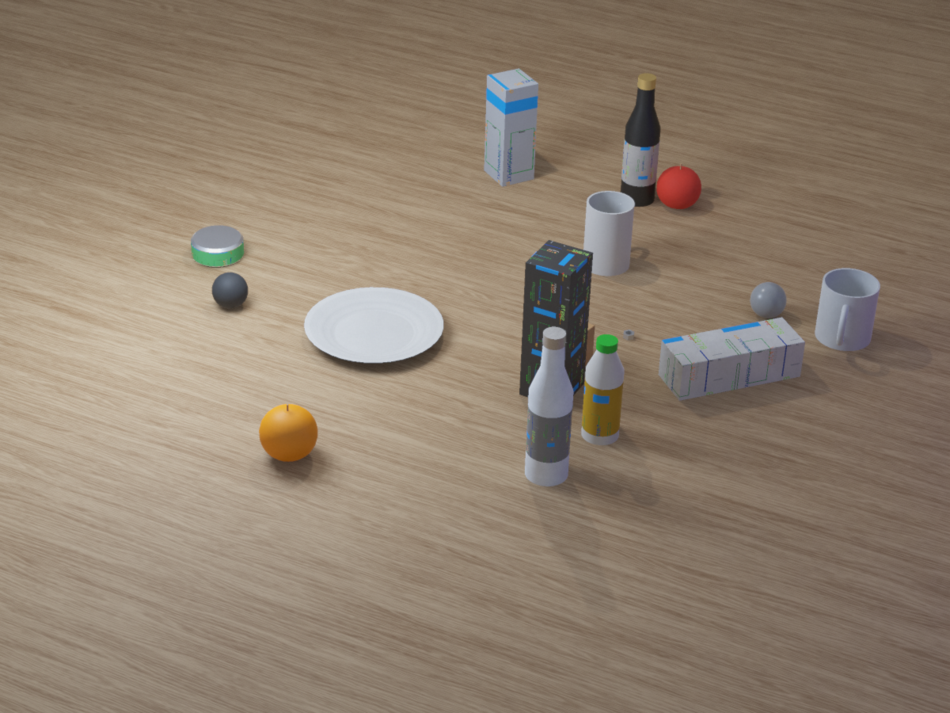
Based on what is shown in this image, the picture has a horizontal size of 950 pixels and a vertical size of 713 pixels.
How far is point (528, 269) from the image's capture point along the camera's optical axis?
2.604 m

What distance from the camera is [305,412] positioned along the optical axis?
2.558m

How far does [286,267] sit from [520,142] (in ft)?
1.621

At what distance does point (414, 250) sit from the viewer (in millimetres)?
3064

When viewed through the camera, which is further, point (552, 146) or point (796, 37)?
point (796, 37)

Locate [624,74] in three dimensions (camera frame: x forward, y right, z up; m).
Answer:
(3.649, 0.293, 0.553)

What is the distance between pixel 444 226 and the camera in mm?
3132

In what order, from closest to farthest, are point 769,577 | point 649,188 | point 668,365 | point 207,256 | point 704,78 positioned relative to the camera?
point 769,577 < point 668,365 < point 207,256 < point 649,188 < point 704,78

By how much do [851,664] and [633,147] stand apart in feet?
3.807

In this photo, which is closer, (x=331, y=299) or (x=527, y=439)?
(x=527, y=439)

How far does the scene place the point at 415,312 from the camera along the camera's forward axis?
2886mm

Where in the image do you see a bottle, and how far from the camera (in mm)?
[602,393], 2577 mm

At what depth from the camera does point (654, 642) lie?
7.508ft

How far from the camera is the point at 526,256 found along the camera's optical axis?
3.058m

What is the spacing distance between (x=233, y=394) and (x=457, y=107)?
101.2 centimetres

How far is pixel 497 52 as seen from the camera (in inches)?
146.48

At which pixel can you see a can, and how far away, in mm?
(217, 246), 2990 mm

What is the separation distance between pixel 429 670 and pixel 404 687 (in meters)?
0.042

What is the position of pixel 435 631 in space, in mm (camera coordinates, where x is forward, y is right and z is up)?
(2296, -48, -339)
